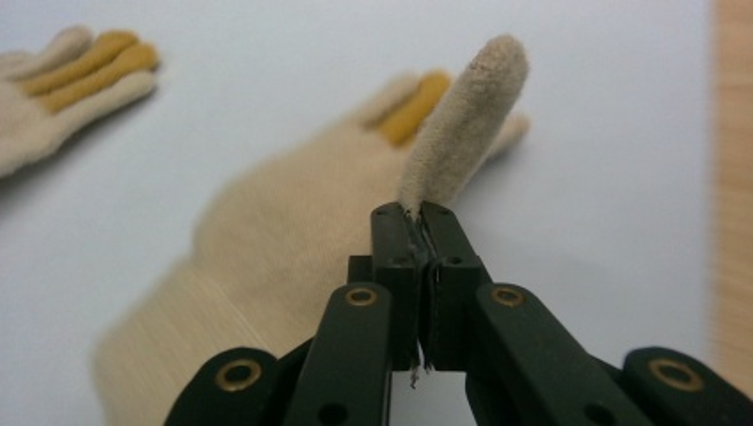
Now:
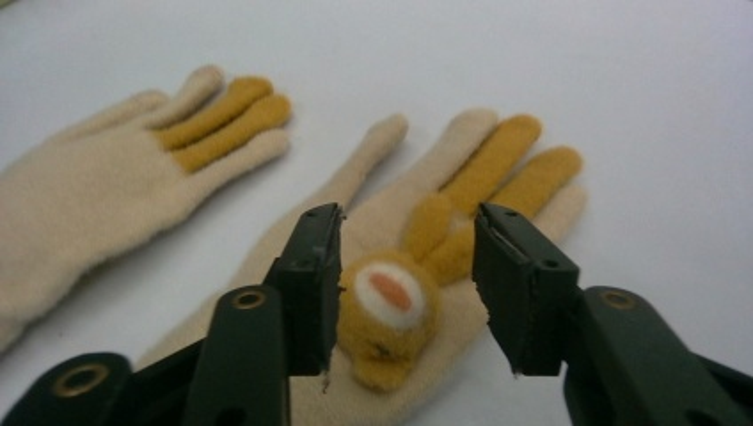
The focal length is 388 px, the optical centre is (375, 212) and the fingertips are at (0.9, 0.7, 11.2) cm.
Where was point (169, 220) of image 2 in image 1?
[34, 154]
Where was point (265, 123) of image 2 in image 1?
[131, 68]
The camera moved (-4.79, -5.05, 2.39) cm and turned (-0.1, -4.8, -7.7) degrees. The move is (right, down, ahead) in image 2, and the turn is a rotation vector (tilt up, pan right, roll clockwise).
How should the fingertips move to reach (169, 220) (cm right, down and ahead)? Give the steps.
Match in image 1: (34, 154)
Lens distortion: small
With the camera's turn undone = (34, 154) rotated by (0.1, 4.8, 7.7) degrees = (97, 117)
Disparity in y = 117 − 220 = -103 px
Pixels from centre = 117 − 212 = -95 px
Depth = (focal length × move down − pixels from centre × move ahead) ÷ disparity = (388 × (-5.05) − (-95) × 2.39) ÷ (-103) = (-1959.4 − (-227.05)) ÷ (-103) = -1732.35 ÷ (-103) = 16.8 cm
Right of the camera = (x − centre x) × depth ÷ focal length = (169 − 375) × 16.8 ÷ 388 = -8.9 cm
Down from the camera = (y − centre y) × depth ÷ focal length = (220 − 212) × 16.8 ÷ 388 = 0.3 cm
Offset = (right, down, depth) − fingertips = (-8.9, 0.3, 16.8) − (0.9, 0.7, 11.2) = (-9.8, -0.4, 5.6) cm
Would closing now pinch that exact spot? no
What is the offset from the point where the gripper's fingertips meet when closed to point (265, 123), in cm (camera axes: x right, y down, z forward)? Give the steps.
Match in image 1: (131, 68)
Lens distortion: small
With the camera's turn undone = (131, 68) rotated by (0.1, 4.8, 7.7) degrees = (194, 46)
Disparity in y = 46 − 123 = -77 px
Pixels from centre = 46 − 212 = -166 px
Depth = (focal length × move down − pixels from centre × move ahead) ÷ disparity = (388 × (-5.05) − (-166) × 2.39) ÷ (-77) = (-1959.4 − (-396.74)) ÷ (-77) = -1562.66 ÷ (-77) = 20.3 cm
Right of the camera = (x − centre x) × depth ÷ focal length = (265 − 375) × 20.3 ÷ 388 = -5.8 cm
Down from the camera = (y − centre y) × depth ÷ focal length = (123 − 212) × 20.3 ÷ 388 = -4.7 cm
Offset = (right, down, depth) − fingertips = (-5.8, -4.7, 20.3) − (0.9, 0.7, 11.2) = (-6.7, -5.4, 9.1) cm
Would closing now pinch that exact spot? no
